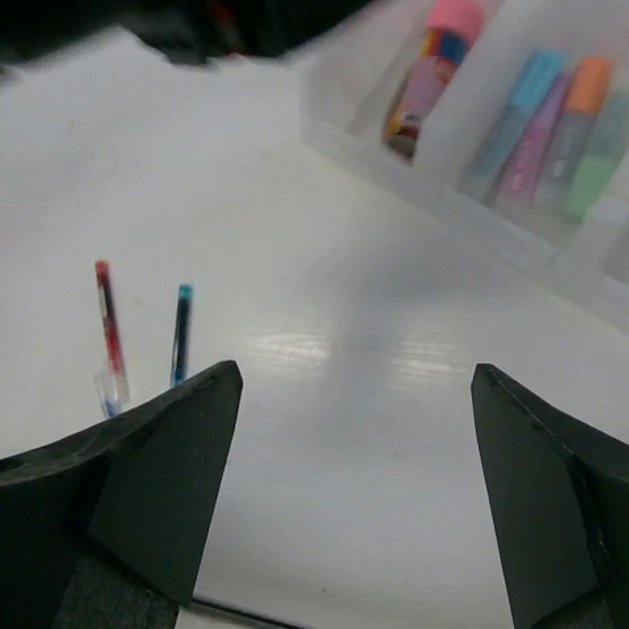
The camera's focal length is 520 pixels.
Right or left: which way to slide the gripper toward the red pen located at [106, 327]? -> left
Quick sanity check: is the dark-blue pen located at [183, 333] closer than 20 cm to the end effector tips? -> no
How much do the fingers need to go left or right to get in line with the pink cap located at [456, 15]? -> 6.5 cm right
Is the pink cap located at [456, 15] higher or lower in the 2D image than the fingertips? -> higher
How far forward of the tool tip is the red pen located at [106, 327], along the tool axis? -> 21.7 cm
